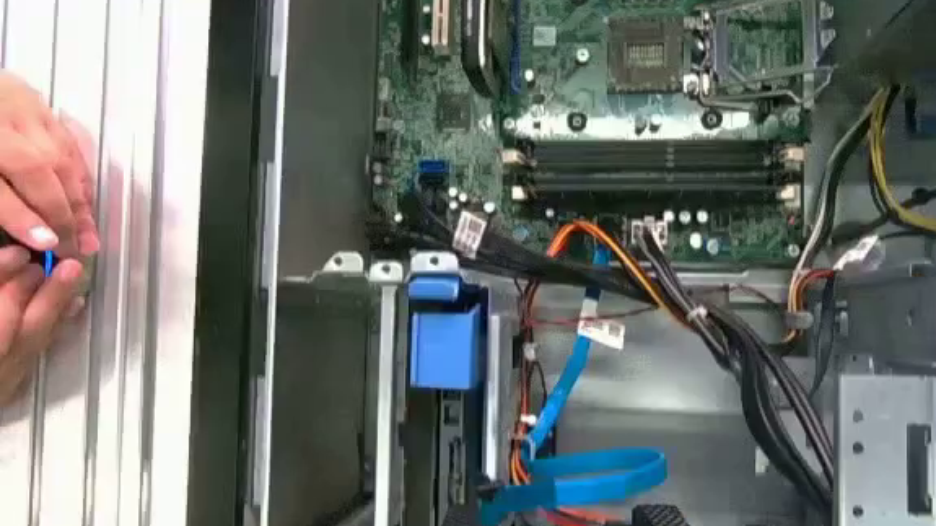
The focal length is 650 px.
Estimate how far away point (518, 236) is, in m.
0.368
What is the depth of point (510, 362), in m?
0.269
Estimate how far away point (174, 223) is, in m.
0.422
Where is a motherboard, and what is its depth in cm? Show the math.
Position in the image: (598, 56)
Edges: (380, 52), (818, 79)
Apparent size = √((818 - 380)² + (79 - 52)²) = 439 px
Actual size ≈ 24.9 cm
Distance = focal length · actual size / apparent size = 650 · 24.9 / 439 = 36.9 cm
